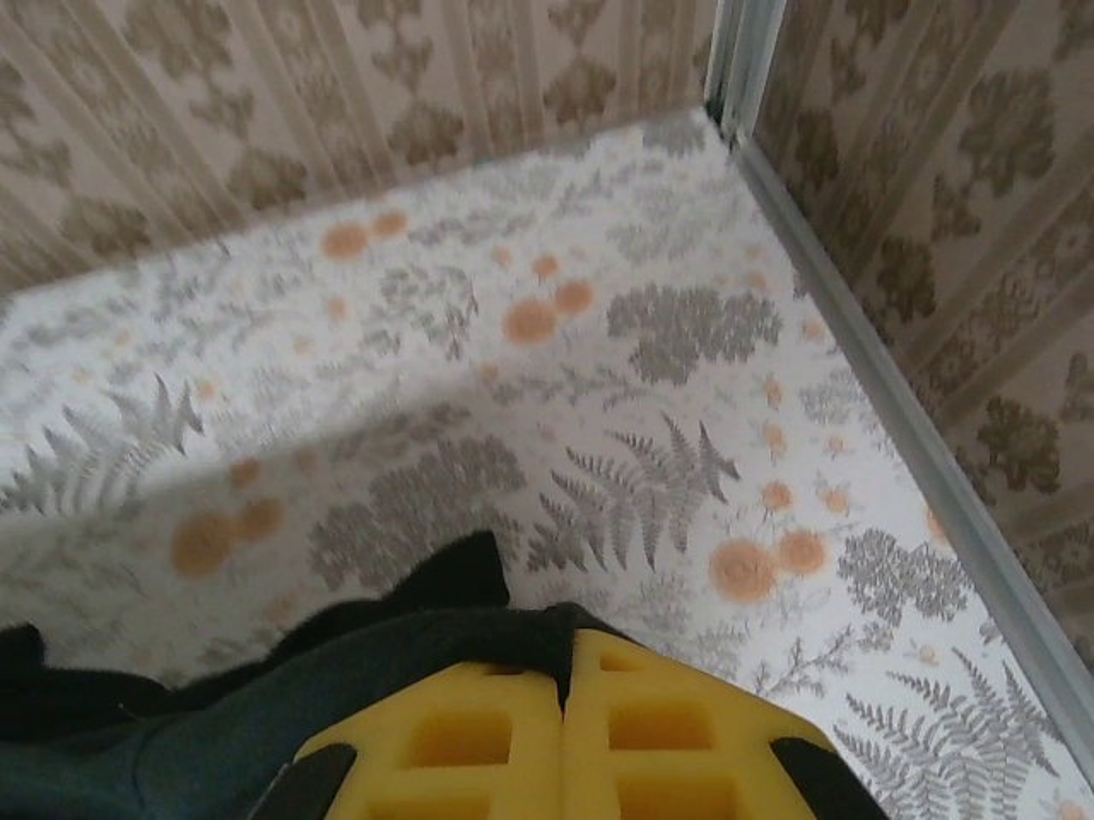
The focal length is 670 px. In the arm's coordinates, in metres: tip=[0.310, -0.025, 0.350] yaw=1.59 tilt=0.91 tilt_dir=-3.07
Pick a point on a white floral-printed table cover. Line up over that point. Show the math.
White floral-printed table cover: at (549, 349)
Where the gripper would land: (598, 729)
Offset right in the image: about -0.024 m
Offset up in the image: about 0.261 m
Image right, in the arm's axes = (cos(yaw), sin(yaw)) = (cos(1.59), sin(1.59)) = (-0.019, 1.000)
Image up, in the arm's axes = (-sin(yaw), cos(yaw)) = (-1.000, -0.019)
Move = offset right * image right + offset up * image up = -0.024 * (-0.019, 1.000) + 0.261 * (-1.000, -0.019) = (-0.261, -0.029) m
New position = tip + move = (0.310, -0.025) + (-0.261, -0.029) = (0.049, -0.054) m
Distance to move = sqrt((-0.261)^2 + (-0.029)^2) = 0.263 m
Lined up to begin with (within 0.02 m)? 0.263 >= 0.02, so no
